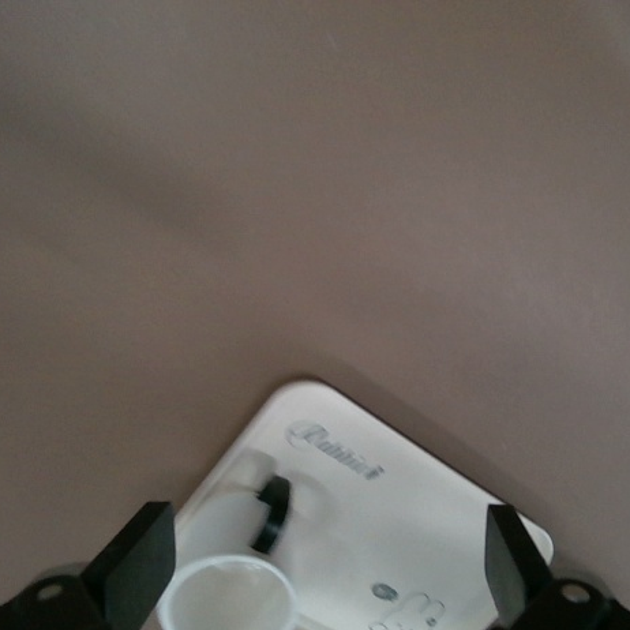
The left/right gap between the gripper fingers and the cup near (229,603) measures 9.5 cm left.
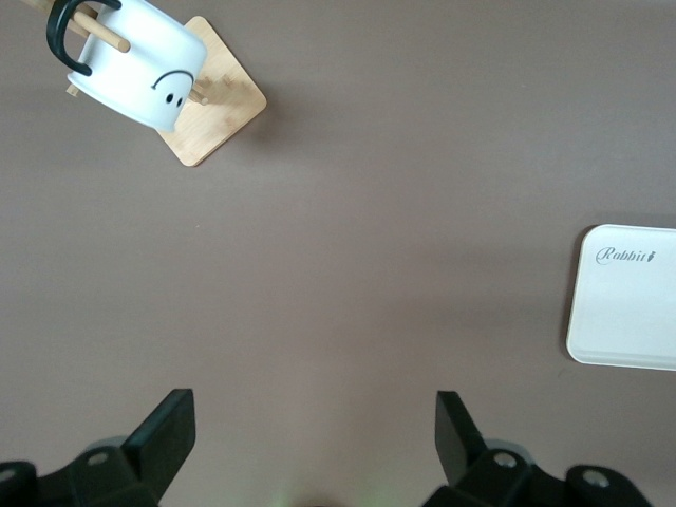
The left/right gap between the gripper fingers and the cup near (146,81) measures 15.6 cm left.
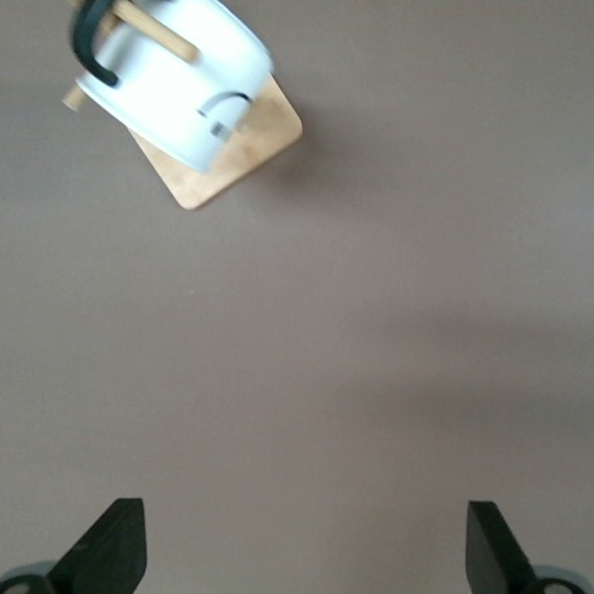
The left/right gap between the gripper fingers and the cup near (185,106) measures 8.4 cm left.
